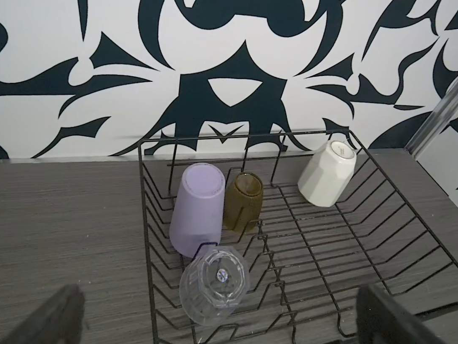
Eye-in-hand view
The gap from the gripper tips to the lilac tumbler at 196,224 is around 32 cm.
